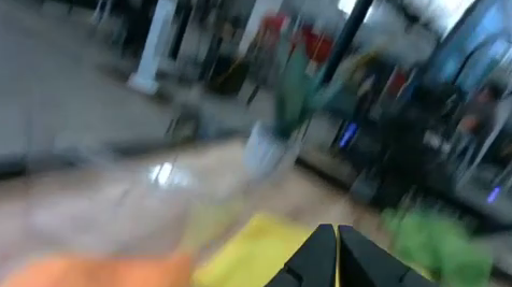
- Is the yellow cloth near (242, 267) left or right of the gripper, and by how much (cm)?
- Left: 6.7 centimetres.
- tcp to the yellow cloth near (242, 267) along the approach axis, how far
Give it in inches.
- 6.9 inches.
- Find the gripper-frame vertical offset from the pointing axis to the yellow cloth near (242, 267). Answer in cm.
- Down: 13.0 centimetres.
